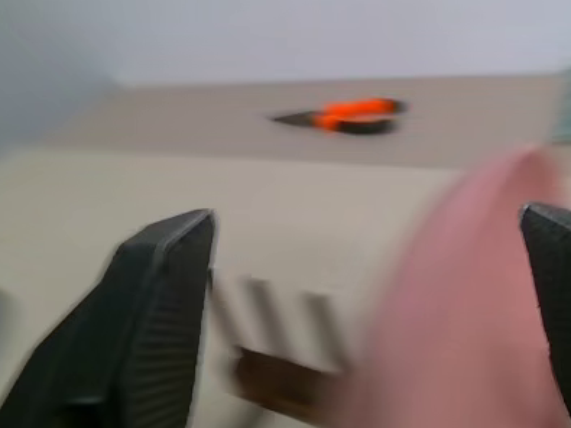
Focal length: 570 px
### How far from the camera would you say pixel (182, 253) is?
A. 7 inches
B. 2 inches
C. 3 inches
C

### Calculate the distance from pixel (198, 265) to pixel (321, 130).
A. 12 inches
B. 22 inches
B

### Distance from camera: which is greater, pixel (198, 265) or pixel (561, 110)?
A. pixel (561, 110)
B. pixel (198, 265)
A

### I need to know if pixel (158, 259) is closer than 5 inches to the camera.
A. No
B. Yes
B

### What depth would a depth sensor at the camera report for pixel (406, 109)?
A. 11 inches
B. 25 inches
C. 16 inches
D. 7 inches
B

